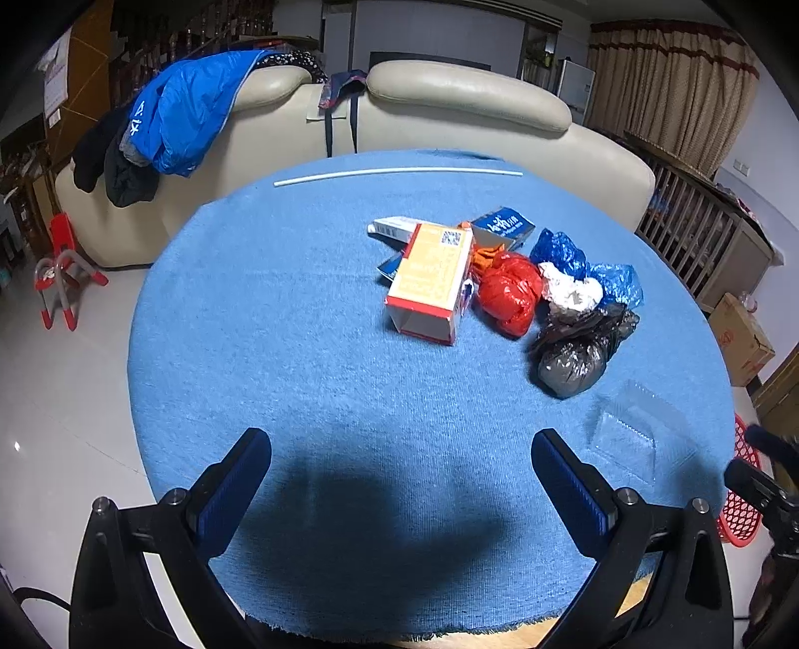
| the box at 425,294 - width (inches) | 1.9 |
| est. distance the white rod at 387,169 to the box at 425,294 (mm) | 430 |
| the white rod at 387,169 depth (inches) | 20.5 |
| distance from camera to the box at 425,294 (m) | 0.211 |
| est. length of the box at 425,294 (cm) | 9.1 |
